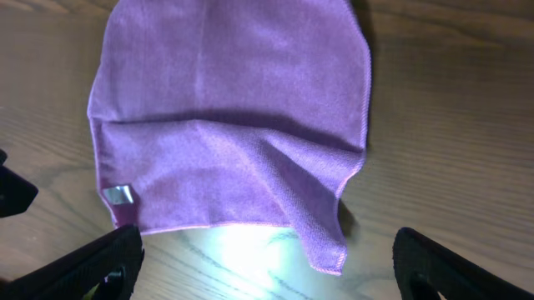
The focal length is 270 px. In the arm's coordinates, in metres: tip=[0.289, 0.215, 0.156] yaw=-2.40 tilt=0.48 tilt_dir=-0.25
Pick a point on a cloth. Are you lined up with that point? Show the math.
Cloth: pixel (227, 111)
Where the gripper would land: (313, 182)
Gap right in the picture ≈ -0.088 m
Gap up in the picture ≈ 0.068 m
Picture right, in the arm's axes = (cos(yaw), sin(yaw)) = (cos(-2.40), sin(-2.40)) = (-0.737, -0.675)
Picture up, in the arm's axes = (-sin(yaw), cos(yaw)) = (0.675, -0.737)
Move = gap right × picture right + gap up × picture up = -0.088 × (-0.737, -0.675) + 0.068 × (0.675, -0.737) = (0.111, 0.009) m
New position = tip + move = (0.289, 0.215) + (0.111, 0.009) = (0.400, 0.224) m
Length of the move = √(0.111² + 0.009²) = 0.111 m
Lined up (within 0.02 m)? 0.111 ≥ 0.02, so no
